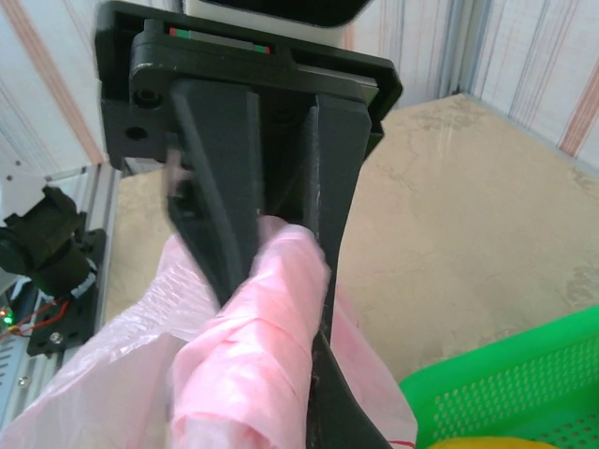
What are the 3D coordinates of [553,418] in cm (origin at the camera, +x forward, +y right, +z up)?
(31.2, 21.8, -16.7)

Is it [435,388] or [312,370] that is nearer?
[312,370]

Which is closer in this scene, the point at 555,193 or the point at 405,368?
the point at 405,368

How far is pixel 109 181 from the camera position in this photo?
0.677 m

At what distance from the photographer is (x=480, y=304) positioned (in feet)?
1.336

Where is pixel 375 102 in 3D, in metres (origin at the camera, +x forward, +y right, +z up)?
(0.139, 0.030, 0.045)

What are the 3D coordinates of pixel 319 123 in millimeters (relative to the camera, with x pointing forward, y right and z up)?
(109, 7, 29)

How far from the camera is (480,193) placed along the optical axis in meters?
0.541

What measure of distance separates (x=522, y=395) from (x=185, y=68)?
340 millimetres

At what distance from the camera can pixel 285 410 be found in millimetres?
58

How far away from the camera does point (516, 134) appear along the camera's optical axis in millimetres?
645

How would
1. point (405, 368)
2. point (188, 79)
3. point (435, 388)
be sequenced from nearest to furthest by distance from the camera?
point (188, 79)
point (435, 388)
point (405, 368)

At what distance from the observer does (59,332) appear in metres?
0.430

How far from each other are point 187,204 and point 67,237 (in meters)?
0.379

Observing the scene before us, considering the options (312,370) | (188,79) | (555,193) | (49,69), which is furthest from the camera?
(49,69)

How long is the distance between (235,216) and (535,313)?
41.5 cm

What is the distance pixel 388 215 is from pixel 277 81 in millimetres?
445

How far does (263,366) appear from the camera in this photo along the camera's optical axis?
0.199 ft

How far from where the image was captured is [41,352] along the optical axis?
0.418 meters

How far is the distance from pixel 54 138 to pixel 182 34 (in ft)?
2.333

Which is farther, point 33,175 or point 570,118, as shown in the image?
point 570,118

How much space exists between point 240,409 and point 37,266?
452mm

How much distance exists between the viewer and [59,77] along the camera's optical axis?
61.6cm
